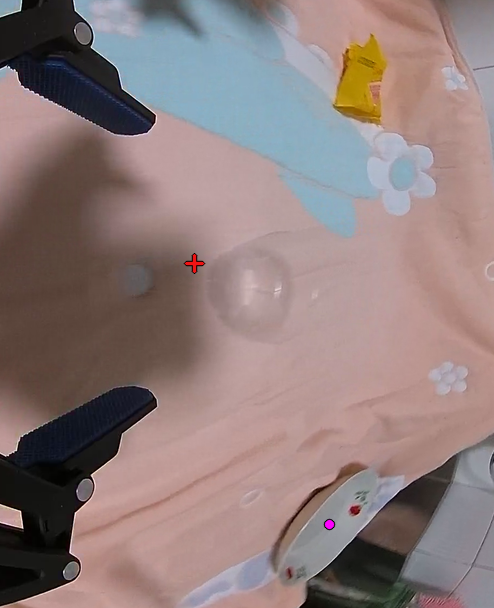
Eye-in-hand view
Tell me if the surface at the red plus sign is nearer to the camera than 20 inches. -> Yes
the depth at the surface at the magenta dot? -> Roughly 14.4 inches
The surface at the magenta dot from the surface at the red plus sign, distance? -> Roughly 15.4 inches
